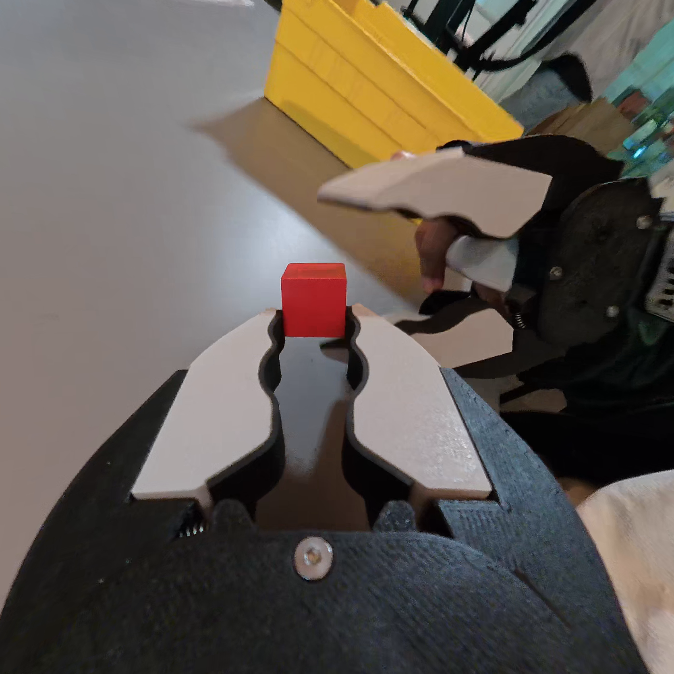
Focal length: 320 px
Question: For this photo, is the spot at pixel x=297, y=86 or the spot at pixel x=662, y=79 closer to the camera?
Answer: Looks like the spot at pixel x=297, y=86.

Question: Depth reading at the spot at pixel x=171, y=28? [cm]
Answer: Estimated at 32.3 centimetres.

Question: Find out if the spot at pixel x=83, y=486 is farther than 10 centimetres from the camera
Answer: No

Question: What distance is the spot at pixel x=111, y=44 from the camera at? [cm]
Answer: Its depth is about 26.0 centimetres.

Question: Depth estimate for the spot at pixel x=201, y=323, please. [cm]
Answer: The spot at pixel x=201, y=323 sits about 17.8 centimetres away.

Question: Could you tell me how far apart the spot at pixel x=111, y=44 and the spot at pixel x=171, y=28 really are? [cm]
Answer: It's about 9.7 centimetres.

